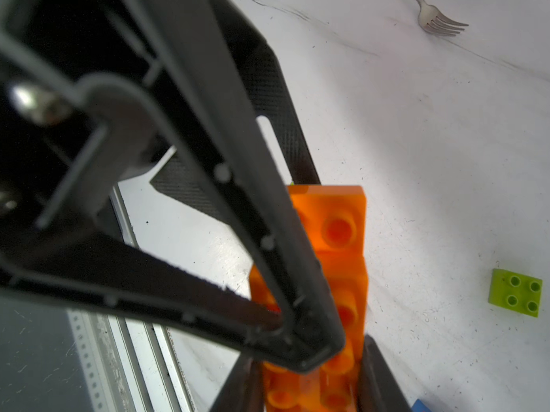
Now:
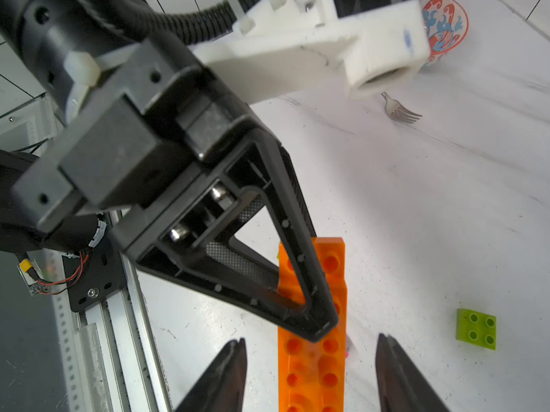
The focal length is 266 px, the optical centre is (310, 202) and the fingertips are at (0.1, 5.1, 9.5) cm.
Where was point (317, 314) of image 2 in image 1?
[307, 333]
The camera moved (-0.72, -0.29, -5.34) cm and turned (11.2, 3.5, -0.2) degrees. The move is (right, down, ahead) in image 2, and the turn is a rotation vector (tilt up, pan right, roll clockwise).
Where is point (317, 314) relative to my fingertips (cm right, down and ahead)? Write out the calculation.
Same point in image 1: (307, 333)
Lens distortion: small
With the camera's turn undone = (307, 333) rotated by (-11.2, -3.5, 0.2) degrees = (289, 406)
Parallax in y = 406 - 314 = 92 px
Pixels from centre = 406 - 202 = 204 px
Depth = (focal length * move down - pixels from centre * move ahead) / parallax = (266 * (-0.29) - 204 * (-5.34)) / 92 = (-77.14 - (-1089.36)) / 92 = 1012.22 / 92 = 11.0 cm
Right of the camera: about 0.3 cm
Down from the camera: about 4.3 cm
From the fingertips = (right, down, depth) - fingertips = (0.3, 4.3, 11.0) - (0.1, 5.1, 9.5) = (0.2, -0.8, 1.5) cm
Between the fingers? no
